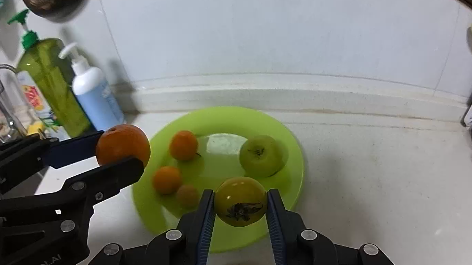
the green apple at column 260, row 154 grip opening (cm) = 4.9
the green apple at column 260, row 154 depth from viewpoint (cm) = 22.9
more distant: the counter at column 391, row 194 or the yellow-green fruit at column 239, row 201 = counter
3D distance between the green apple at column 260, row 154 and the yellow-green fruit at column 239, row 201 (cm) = 12.3
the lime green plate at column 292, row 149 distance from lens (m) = 0.263
